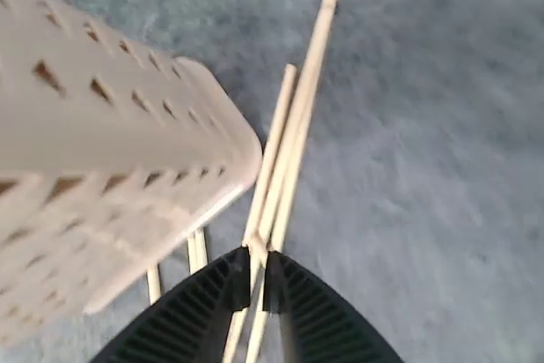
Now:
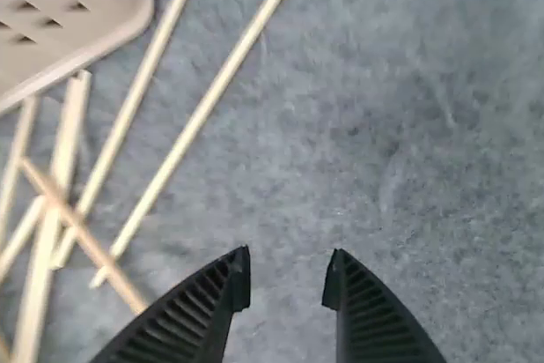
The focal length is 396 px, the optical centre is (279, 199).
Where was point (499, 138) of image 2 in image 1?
out of view
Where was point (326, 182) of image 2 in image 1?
[511, 289]
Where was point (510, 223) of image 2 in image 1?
out of view
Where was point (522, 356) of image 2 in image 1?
out of view
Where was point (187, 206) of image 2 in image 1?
hidden
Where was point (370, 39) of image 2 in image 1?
[530, 110]
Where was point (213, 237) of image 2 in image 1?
out of view
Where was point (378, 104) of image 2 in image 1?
out of view
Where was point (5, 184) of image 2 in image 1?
hidden
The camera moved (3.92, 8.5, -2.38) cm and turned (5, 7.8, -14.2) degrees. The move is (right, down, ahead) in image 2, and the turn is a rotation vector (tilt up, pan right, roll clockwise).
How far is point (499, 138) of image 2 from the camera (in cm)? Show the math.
Match in image 1: out of view, so can't triangulate
Depth by eye ≈ 19.6 cm
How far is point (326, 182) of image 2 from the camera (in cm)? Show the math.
Match in image 1: (511, 289)
Lens distortion: small
With the camera's turn undone = (511, 289) rotated by (-5, -7.8, 14.2) degrees = (418, 365)
Parallax in y = 365 - 182 = 183 px
Pixels from centre = 365 - 199 = 166 px
Depth = (focal length × move down - pixels from centre × move ahead) / parallax = (396 × 8.5 - 166 × (-2.38)) / 183 = (3366 - (-395.08)) / 183 = 3761.08 / 183 = 20.6 cm
